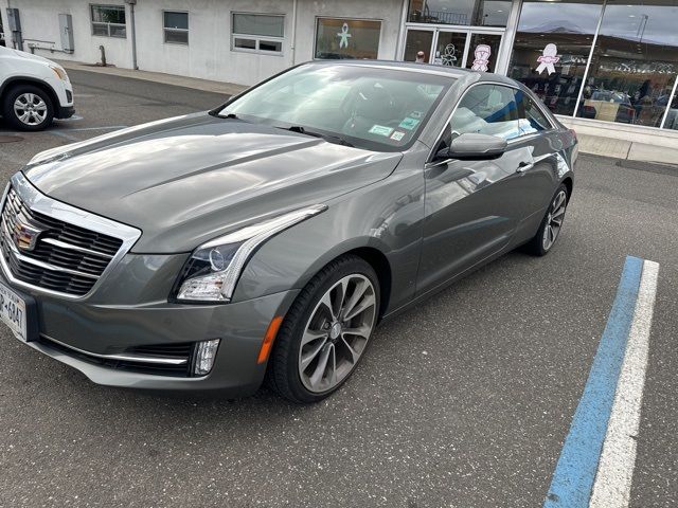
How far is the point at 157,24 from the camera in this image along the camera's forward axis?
20.2 metres

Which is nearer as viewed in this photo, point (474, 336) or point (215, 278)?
point (215, 278)

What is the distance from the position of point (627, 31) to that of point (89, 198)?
44.8 ft

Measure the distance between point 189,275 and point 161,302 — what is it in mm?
135

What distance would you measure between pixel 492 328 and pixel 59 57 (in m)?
26.6

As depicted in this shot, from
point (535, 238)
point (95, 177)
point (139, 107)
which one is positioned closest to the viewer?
point (95, 177)

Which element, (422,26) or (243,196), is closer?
(243,196)

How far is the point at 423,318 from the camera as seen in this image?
338 centimetres

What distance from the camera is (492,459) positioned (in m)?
2.24

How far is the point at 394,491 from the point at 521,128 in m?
2.85

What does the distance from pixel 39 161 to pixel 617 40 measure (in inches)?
527

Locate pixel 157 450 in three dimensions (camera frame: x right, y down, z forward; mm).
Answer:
(-733, 793, 2135)

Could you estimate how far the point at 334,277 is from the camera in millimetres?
2270

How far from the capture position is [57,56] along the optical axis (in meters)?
24.3

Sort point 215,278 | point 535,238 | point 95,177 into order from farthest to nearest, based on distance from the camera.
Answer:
point 535,238, point 95,177, point 215,278

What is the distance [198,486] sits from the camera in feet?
6.50

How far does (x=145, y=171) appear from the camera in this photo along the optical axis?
2389mm

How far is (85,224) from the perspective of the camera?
200cm

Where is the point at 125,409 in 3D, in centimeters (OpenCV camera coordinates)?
(-94, 68, 233)

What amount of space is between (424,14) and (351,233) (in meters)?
14.5

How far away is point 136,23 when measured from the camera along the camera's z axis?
2077 centimetres

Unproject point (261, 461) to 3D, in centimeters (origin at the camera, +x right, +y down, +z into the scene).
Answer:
(-31, 83, 212)
